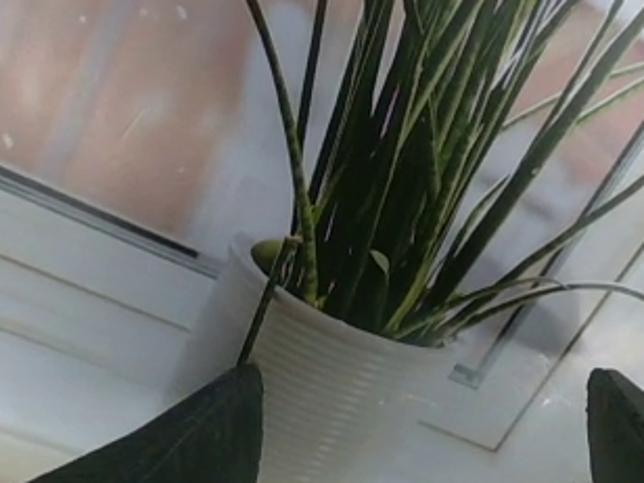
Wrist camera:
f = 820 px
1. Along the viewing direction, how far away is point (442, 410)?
approx. 16 centimetres
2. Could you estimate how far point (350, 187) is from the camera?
approx. 14 centimetres
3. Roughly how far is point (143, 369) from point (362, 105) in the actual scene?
approx. 6 centimetres
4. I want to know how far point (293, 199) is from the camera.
approx. 14 centimetres
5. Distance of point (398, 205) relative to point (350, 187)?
approx. 1 centimetre
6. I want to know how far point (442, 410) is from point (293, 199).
approx. 5 centimetres
